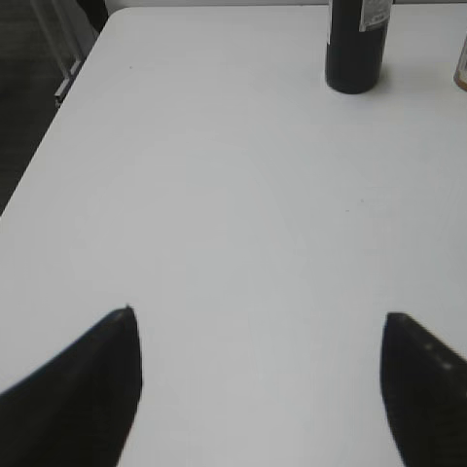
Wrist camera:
The left/right gap between the gripper fingers and the label at [372, 21] measures 0.11 m right.
The label at [372, 21] sits 0.46 m from the camera.
